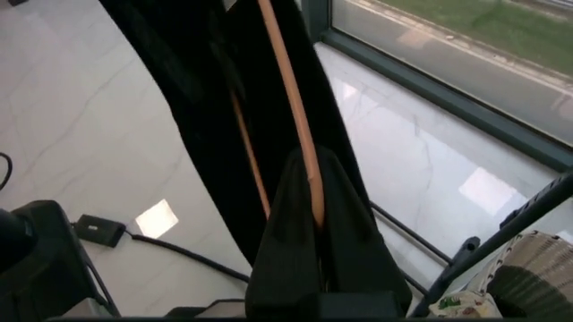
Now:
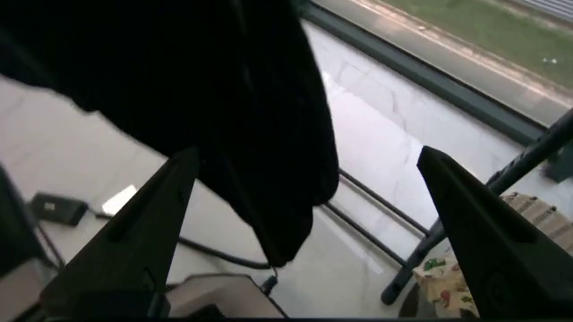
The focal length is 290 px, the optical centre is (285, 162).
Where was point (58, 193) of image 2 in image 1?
[101, 216]
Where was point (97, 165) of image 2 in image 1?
[133, 188]
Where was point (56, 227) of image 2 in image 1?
[96, 248]
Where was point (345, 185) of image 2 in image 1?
hidden
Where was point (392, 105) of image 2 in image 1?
[414, 128]
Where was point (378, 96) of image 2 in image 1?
[399, 119]
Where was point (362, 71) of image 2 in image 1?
[383, 94]
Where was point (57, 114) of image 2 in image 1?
[99, 140]
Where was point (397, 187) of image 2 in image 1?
[419, 213]
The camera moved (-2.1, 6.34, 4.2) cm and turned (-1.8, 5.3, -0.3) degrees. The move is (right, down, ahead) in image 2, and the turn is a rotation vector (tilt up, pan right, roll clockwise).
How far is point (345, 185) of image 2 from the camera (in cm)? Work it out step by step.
Match in image 1: hidden, so can't triangulate
Depth: about 106.7 cm
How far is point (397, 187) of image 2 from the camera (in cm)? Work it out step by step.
Match in image 1: (419, 213)
Lens distortion: small
With the camera's turn undone = (419, 213) rotated by (1.8, -5.3, 0.3) degrees = (387, 203)
Disparity in y = 203 - 187 = 16 px
Pixels from centre = 203 - 162 = 41 px
Depth = (focal length * move down - pixels from centre * move ahead) / disparity = (290 * 6.34 - 41 * 4.2) / 16 = (1838.6 - 172.2) / 16 = 1666.4 / 16 = 104.2 cm
